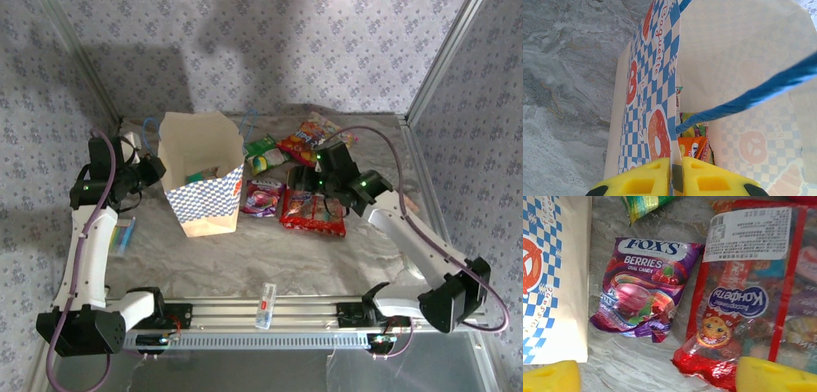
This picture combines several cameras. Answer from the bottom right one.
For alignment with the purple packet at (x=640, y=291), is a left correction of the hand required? yes
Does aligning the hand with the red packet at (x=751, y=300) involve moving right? yes
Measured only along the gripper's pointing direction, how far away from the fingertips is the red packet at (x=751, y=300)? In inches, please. 5.8 inches or so.
